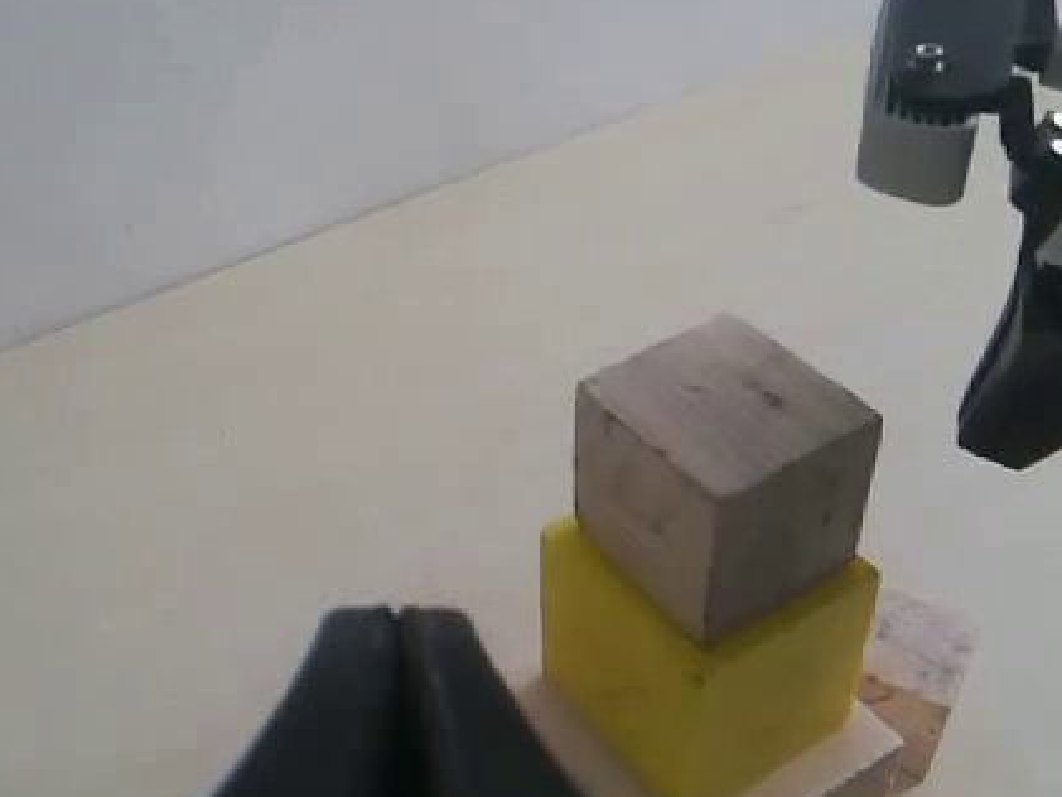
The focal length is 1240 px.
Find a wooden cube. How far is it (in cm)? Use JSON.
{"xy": [720, 457], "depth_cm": 27.6}
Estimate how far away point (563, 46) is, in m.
0.755
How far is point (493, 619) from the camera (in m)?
0.493
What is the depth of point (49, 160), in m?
0.623
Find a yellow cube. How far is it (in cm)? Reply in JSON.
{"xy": [705, 717], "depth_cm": 30.2}
